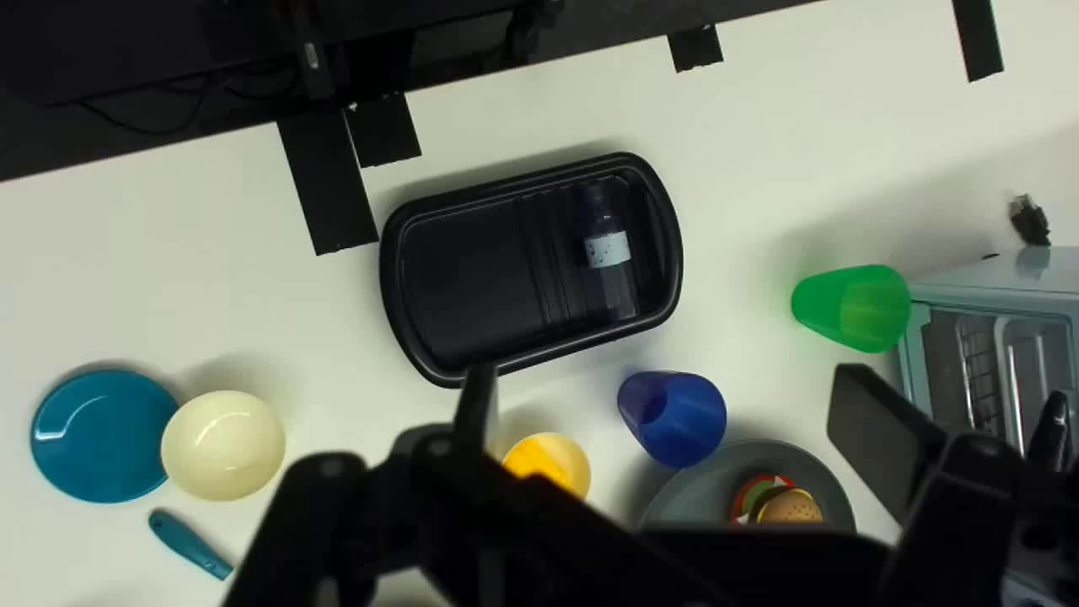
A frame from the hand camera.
Input: Two boxes are each made to snugly fit one item, the blue cup or the black tray at <481, 255>. Which box is made for the black tray at <481, 255>, the smaller box or the bigger box?
Output: the bigger box
Input: If a report wrongly lists one of the blue cup or the black tray at <481, 255> as the larger, which one does it list?
Output: the blue cup
